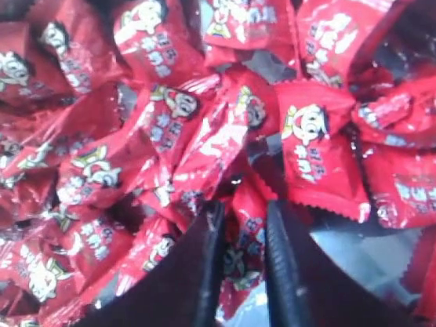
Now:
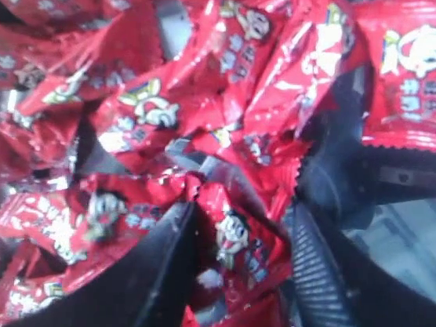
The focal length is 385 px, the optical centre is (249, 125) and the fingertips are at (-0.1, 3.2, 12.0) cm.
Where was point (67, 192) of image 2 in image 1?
[41, 239]
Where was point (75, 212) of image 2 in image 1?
[46, 256]
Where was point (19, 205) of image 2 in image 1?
[8, 252]
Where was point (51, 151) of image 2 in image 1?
[28, 207]
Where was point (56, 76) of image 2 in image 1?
[31, 146]
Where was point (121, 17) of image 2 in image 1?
[83, 100]
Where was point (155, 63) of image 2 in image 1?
[113, 133]
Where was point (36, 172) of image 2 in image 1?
[18, 223]
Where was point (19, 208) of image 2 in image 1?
[7, 254]
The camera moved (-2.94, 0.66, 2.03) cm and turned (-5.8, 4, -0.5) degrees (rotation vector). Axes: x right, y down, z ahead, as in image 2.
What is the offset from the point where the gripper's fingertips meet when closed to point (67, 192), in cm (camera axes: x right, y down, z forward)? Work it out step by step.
Same point in image 1: (41, 239)
Lens distortion: small
Without the rotation = (41, 239) rotated by (5.8, -4, 0.5) degrees = (10, 200)
Parallax in x = 10 − 67 = -57 px
Pixels from centre = 10 − 249 = -239 px
Depth = (focal length × move right − pixels from centre × move ahead) ÷ parallax = (385 × (-2.94) − (-239) × 2.03) ÷ (-57) = (-1131.9 − (-485.17)) ÷ (-57) = -646.73 ÷ (-57) = 11.3 cm
Right of the camera = (x − centre x) × depth ÷ focal length = (67 − 249) × 11.3 ÷ 385 = -5.3 cm
Down from the camera = (y − centre y) × depth ÷ focal length = (192 − 125) × 11.3 ÷ 385 = 2.0 cm
From the fingertips = (right, down, depth) − fingertips = (-5.3, 2.0, 11.3) − (-0.1, 3.2, 12.0) = (-5.2, -1.2, -0.7) cm
Between the fingers? no
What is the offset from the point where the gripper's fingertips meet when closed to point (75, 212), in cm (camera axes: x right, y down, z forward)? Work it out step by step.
Same point in image 1: (46, 256)
Lens distortion: small
Without the rotation = (46, 256) rotated by (5.8, -4, 0.5) degrees = (16, 216)
Parallax in x = 16 − 75 = -59 px
Pixels from centre = 16 − 249 = -233 px
Depth = (focal length × move right − pixels from centre × move ahead) ÷ parallax = (385 × (-2.94) − (-233) × 2.03) ÷ (-59) = (-1131.9 − (-472.99)) ÷ (-59) = -658.91 ÷ (-59) = 11.2 cm
Right of the camera = (x − centre x) × depth ÷ focal length = (75 − 249) × 11.2 ÷ 385 = -5.1 cm
Down from the camera = (y − centre y) × depth ÷ focal length = (212 − 125) × 11.2 ÷ 385 = 2.5 cm
From the fingertips = (right, down, depth) − fingertips = (-5.1, 2.5, 11.2) − (-0.1, 3.2, 12.0) = (-5.0, -0.7, -0.8) cm
Between the fingers? maybe
